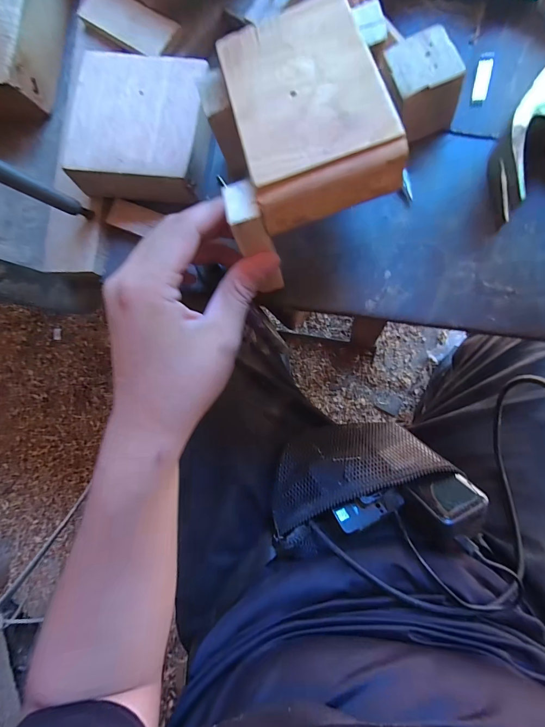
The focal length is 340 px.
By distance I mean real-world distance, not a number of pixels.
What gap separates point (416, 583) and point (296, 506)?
120 millimetres

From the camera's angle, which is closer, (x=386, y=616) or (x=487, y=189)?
(x=487, y=189)

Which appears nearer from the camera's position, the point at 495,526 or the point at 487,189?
the point at 487,189

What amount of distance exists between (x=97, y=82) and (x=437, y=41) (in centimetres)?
22.3

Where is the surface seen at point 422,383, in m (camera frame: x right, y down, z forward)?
(0.389, 0.053, 0.889)

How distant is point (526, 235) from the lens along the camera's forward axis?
21.9 centimetres

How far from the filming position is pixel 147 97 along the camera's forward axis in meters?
0.24

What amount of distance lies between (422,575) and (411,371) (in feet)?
2.17

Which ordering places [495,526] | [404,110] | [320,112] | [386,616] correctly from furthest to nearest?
1. [495,526]
2. [386,616]
3. [404,110]
4. [320,112]

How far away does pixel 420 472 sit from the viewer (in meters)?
0.34

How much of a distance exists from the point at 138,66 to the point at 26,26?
0.11 m

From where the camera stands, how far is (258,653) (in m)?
0.29

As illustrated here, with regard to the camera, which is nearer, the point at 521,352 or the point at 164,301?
the point at 164,301

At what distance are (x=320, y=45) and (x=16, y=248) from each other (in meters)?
0.28

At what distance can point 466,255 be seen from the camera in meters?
0.22

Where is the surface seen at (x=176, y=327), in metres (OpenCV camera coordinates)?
(-0.050, -0.019, 0.179)

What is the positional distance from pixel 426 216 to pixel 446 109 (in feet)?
0.21

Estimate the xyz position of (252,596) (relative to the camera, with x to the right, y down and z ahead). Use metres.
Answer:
(-0.018, 0.216, 0.318)

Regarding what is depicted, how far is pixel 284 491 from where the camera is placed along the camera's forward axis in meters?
0.36

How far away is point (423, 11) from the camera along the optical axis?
249 mm

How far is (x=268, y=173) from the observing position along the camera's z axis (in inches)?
6.39

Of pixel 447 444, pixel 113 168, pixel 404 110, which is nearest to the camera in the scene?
pixel 404 110

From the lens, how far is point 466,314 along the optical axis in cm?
21.9
